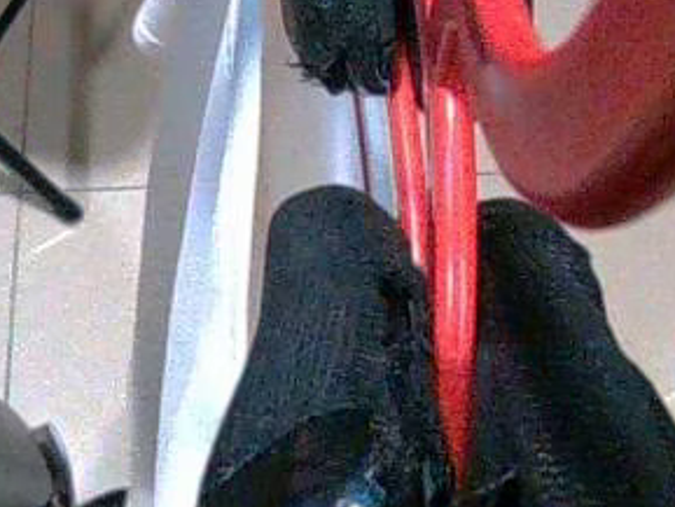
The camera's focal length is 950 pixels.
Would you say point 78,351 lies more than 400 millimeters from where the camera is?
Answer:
yes
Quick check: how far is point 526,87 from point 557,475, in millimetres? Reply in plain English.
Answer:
Between point 526,87 and point 557,475, the distance is 26 millimeters.
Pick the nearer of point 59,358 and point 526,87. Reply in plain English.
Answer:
Comparing point 59,358 with point 526,87, the nearer to the camera is point 526,87.
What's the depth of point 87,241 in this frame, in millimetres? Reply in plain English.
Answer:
The image puts point 87,241 at a depth of 964 millimeters.
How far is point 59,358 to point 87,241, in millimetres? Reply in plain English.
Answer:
The real-world distance between point 59,358 and point 87,241 is approximately 124 millimeters.
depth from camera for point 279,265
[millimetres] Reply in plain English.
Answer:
Point 279,265 appears at a camera distance of 80 millimeters.
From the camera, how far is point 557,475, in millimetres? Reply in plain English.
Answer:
Point 557,475 sits 62 millimeters from the camera.
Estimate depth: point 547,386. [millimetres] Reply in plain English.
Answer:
From the lens, point 547,386 is about 66 millimeters away.
